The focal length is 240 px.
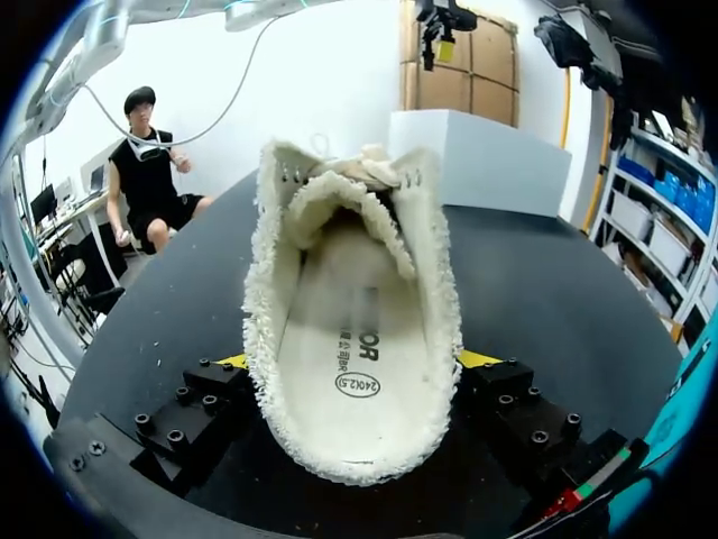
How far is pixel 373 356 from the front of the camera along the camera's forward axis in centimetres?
9.6

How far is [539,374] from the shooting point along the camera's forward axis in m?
0.104

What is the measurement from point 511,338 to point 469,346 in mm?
35

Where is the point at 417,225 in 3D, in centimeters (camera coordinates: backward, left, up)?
(-11.2, -2.9, 2.0)

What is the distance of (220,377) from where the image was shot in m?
0.064

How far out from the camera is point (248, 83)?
1072mm

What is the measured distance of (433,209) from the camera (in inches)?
3.70

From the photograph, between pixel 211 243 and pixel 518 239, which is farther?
pixel 518 239

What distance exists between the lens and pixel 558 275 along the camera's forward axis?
19.0 cm

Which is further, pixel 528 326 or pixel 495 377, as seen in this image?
pixel 528 326

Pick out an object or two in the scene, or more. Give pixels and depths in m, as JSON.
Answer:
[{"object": "shoe", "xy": [353, 258], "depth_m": 0.147}, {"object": "tongue", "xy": [338, 191], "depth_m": 0.104}, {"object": "cream insole", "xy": [347, 349], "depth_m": 0.097}]

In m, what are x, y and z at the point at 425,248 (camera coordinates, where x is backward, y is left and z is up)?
(-0.096, -0.028, 0.007)

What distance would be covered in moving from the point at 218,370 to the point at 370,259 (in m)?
0.105

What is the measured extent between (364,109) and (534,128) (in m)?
1.148

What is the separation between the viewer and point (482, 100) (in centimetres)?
105.6

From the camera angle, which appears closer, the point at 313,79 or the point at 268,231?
the point at 268,231

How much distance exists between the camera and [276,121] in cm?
125.0

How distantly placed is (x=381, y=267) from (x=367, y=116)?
144.3 centimetres
